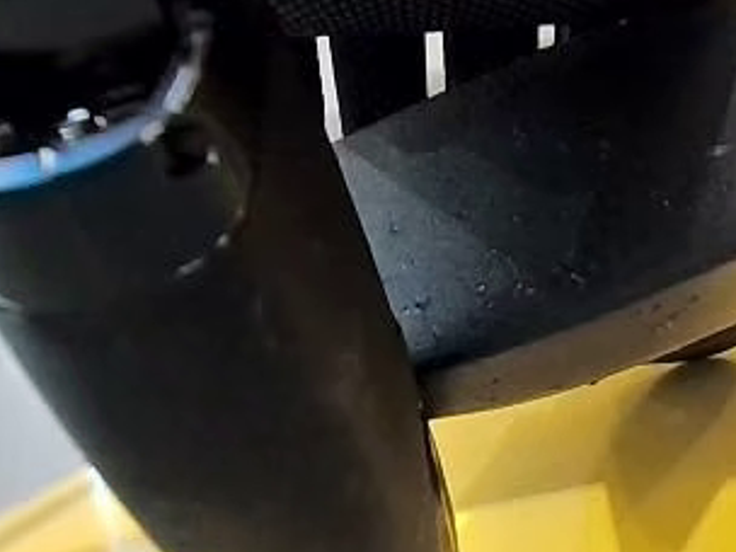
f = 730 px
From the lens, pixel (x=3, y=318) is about 2 inches away.
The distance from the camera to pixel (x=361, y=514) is 3 inches.
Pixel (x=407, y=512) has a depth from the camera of 3 inches.
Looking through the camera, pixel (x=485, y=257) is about 3 inches away.
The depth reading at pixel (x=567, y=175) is 3 inches.
